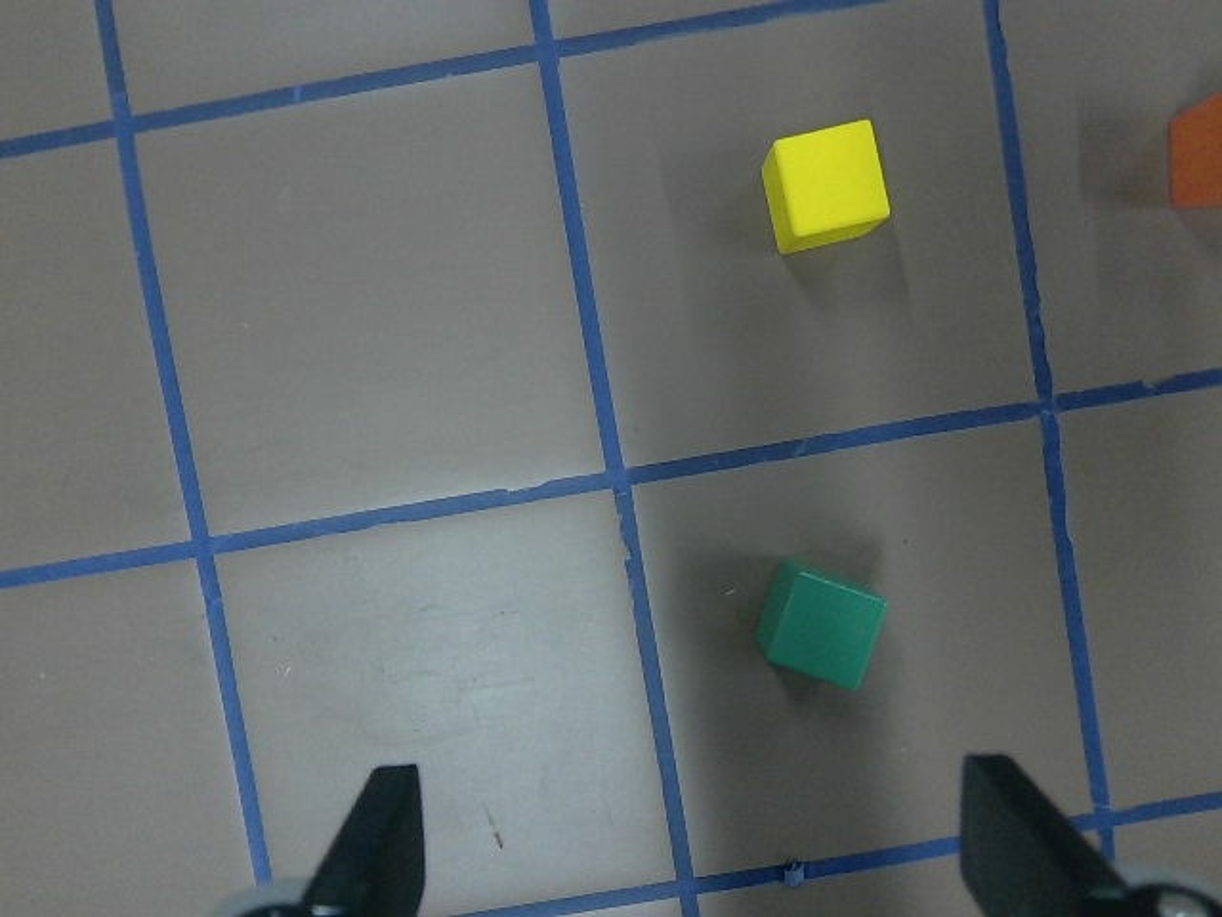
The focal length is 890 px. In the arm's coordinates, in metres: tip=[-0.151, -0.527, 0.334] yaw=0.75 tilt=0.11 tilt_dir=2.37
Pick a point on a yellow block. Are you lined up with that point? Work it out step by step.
Yellow block: at (825, 186)
Going straight down, the gripper lands at: (647, 563)
Gap right in the picture: about 0.091 m
Gap up in the picture: about 0.193 m
Picture right, in the arm's axes = (cos(yaw), sin(yaw)) = (cos(0.75), sin(0.75)) = (0.732, 0.682)
Picture up, in the arm's axes = (-sin(yaw), cos(yaw)) = (-0.682, 0.732)
Move = gap right * picture right + gap up * picture up = 0.091 * (0.732, 0.682) + 0.193 * (-0.682, 0.732) = (-0.065, 0.203) m
Goal = tip + move = (-0.151, -0.527) + (-0.065, 0.203) = (-0.216, -0.324) m
Distance to move = sqrt((-0.065)^2 + 0.203^2) = 0.213 m
Lined up (within 0.02 m)? 0.213 >= 0.02, so no
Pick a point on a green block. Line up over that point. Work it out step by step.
Green block: at (821, 625)
Going straight down, the gripper lands at: (647, 563)
Gap right in the picture: about 0.087 m
Gap up in the picture: about -0.027 m
Picture right, in the arm's axes = (cos(yaw), sin(yaw)) = (cos(0.75), sin(0.75)) = (0.732, 0.682)
Picture up, in the arm's axes = (-sin(yaw), cos(yaw)) = (-0.682, 0.732)
Move = gap right * picture right + gap up * picture up = 0.087 * (0.732, 0.682) + (-0.027) * (-0.682, 0.732) = (0.082, 0.040) m
Goal = tip + move = (-0.151, -0.527) + (0.082, 0.040) = (-0.069, -0.487) m
Distance to move = sqrt(0.082^2 + 0.040^2) = 0.091 m
Already lined up (within 0.02 m)? 0.091 >= 0.02, so no
